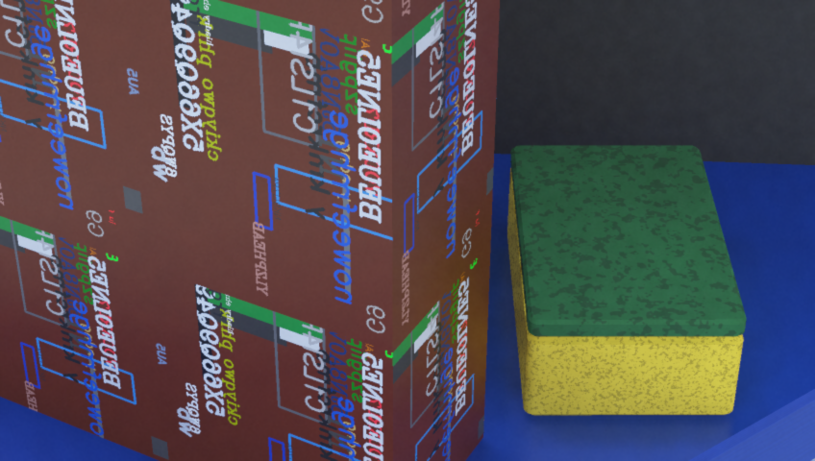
Determine the distance from the sponge at x=621, y=282 to the surface at x=606, y=138.
12.6 centimeters
What depth would a depth sensor at the camera report for the sponge at x=621, y=282?
Around 47.6 centimeters.
For this image, determine the depth of the surface at x=584, y=197.
Depth: 51.2 centimeters.
For the surface at x=743, y=230 and the surface at x=195, y=304, whose distance to the camera is larger?
The surface at x=743, y=230 is farther.
